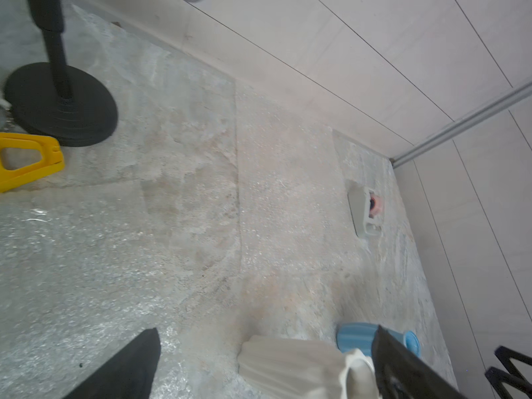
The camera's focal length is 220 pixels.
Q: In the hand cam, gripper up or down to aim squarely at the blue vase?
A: Down.
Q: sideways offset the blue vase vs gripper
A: Right by 5.9 inches.
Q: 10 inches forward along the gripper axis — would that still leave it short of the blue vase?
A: Nope.
